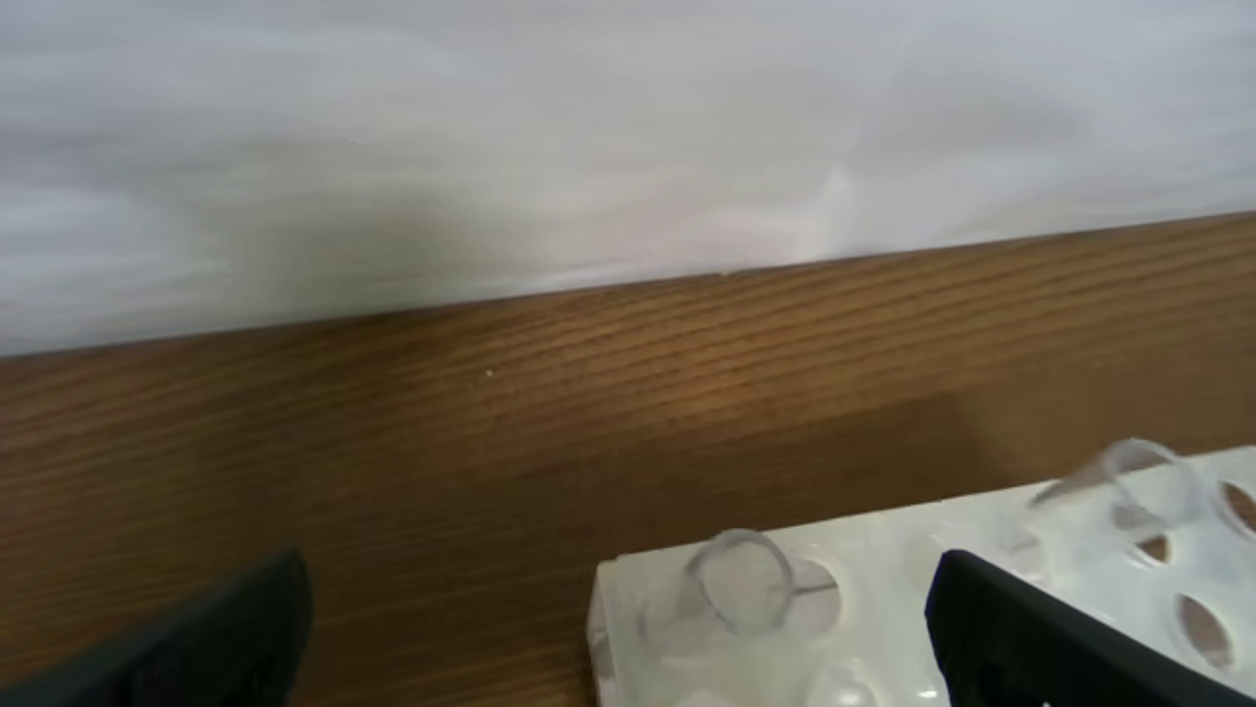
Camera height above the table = 23.6 cm.
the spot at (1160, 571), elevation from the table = 8.8 cm.
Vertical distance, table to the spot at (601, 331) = 0.0 cm.
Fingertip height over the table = 13.5 cm.
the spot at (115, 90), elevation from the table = 11.5 cm.
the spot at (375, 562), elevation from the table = 0.0 cm.
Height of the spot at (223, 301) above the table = 1.7 cm.
